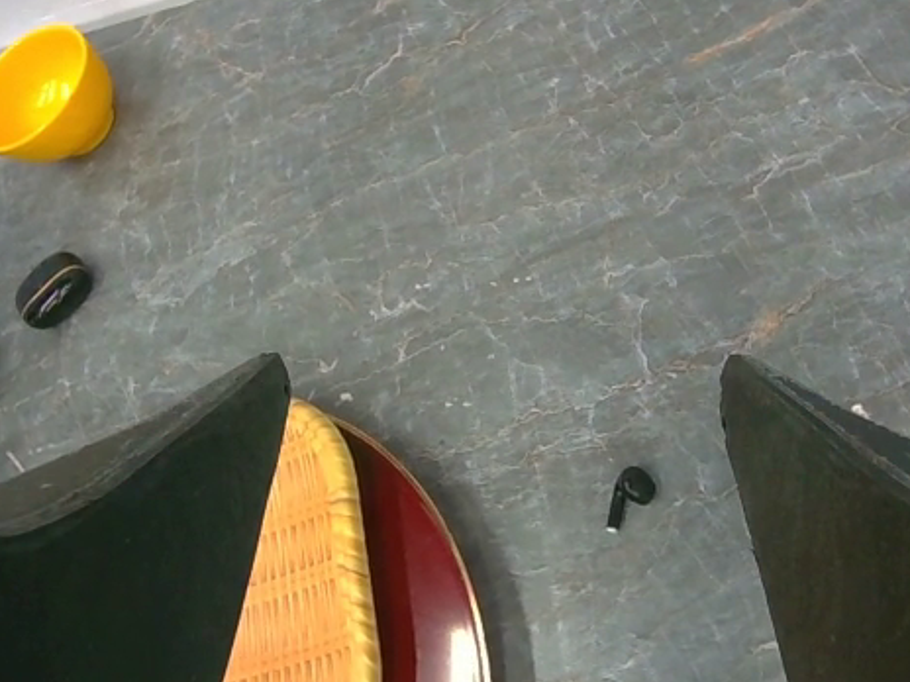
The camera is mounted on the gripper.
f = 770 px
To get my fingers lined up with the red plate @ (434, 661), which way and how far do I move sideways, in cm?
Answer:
3.4 cm left
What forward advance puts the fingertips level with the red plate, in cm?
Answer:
0.9 cm
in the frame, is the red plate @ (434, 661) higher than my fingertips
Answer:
no
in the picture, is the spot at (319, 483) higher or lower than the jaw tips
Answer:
lower
